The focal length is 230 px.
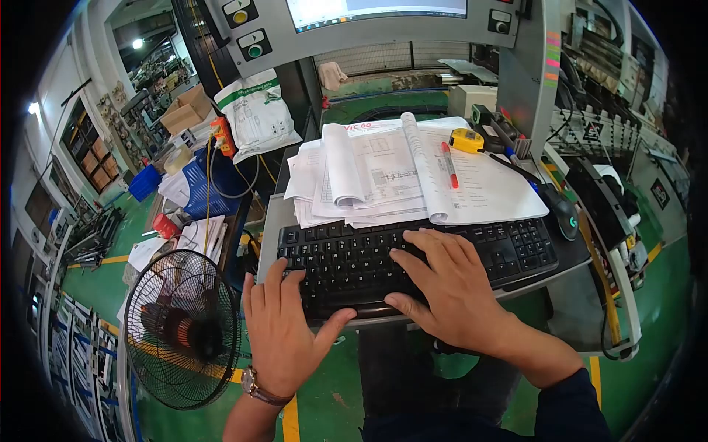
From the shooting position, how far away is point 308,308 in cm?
28.5

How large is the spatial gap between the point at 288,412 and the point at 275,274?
4.473 feet

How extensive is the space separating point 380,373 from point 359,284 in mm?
441

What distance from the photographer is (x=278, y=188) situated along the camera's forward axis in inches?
18.09

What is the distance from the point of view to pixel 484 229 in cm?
29.9

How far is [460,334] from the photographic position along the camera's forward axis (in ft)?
0.679

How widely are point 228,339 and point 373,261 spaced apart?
495mm

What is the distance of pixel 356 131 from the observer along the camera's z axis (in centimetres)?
50.0

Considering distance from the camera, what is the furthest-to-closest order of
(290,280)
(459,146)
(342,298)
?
(459,146)
(342,298)
(290,280)

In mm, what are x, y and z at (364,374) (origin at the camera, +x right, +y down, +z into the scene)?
(13, 440, 554)

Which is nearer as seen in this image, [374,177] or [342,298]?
[342,298]

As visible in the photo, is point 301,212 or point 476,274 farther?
point 301,212

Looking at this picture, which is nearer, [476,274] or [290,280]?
[476,274]

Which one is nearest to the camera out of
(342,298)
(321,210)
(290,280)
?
(290,280)

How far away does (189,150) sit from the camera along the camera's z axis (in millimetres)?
686

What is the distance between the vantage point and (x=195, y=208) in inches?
32.37

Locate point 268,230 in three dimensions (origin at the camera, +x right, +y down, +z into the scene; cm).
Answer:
(-16.3, 1.3, 38.5)

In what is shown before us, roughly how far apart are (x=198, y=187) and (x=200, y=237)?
8.11 inches

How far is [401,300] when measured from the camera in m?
0.250

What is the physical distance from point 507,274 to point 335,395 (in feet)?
4.123

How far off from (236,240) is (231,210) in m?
0.135

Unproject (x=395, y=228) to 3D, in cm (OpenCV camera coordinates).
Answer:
(5.1, 0.8, 32.6)

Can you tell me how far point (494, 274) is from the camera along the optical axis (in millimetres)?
262
